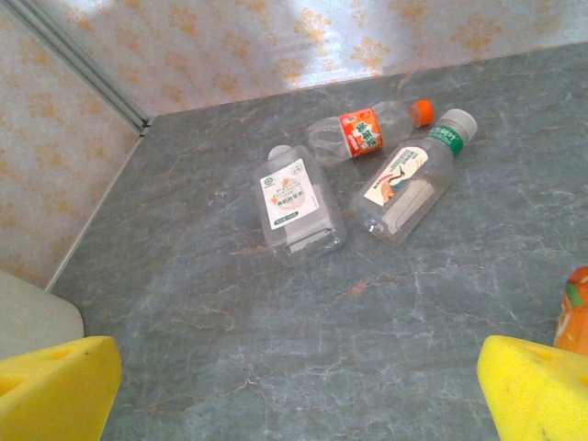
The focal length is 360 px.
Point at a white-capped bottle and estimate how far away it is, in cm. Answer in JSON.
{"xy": [303, 227], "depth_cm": 38.9}
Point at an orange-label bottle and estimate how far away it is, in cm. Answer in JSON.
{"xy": [360, 126], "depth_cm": 43.4}
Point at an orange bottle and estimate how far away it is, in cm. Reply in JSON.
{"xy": [572, 323], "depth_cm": 24.5}
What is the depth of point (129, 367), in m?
0.452
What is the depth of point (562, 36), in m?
0.434
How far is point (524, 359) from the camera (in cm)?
7.7
